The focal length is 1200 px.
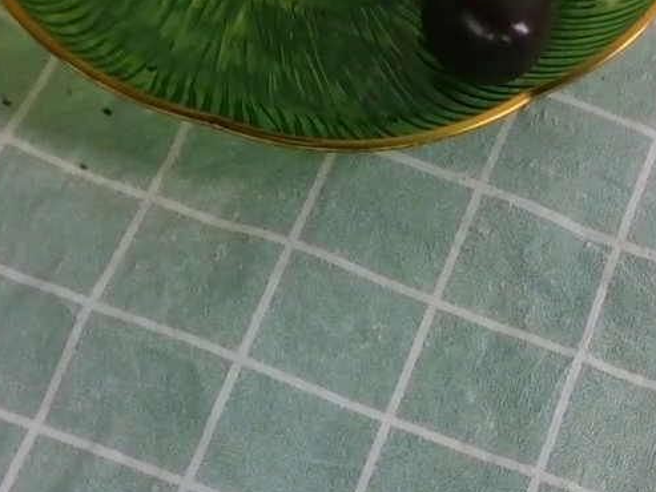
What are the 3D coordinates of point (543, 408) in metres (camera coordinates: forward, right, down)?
(0.358, 0.065, 0.049)

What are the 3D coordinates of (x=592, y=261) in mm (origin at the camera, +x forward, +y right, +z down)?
(378, 84, 5)

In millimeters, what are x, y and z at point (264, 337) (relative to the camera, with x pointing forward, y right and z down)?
(367, -19, 28)

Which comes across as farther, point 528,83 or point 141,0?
point 141,0

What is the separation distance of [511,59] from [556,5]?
0.093 ft

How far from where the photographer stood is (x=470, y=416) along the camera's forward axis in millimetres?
359

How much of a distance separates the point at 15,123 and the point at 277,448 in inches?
5.29

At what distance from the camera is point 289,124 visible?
376 millimetres

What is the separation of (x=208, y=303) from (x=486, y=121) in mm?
100

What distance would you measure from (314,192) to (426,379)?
69 millimetres

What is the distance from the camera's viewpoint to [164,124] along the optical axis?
401 millimetres

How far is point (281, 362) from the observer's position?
0.364 metres

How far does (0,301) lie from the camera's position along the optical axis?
14.72 inches

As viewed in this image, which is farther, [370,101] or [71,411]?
[370,101]

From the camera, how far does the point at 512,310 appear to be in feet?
1.220

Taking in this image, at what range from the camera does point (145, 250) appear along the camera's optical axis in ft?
1.245

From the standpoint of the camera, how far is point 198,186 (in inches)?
15.36

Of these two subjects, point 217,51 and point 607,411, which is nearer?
point 607,411

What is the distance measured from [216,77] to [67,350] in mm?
101

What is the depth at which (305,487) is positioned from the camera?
13.86 inches
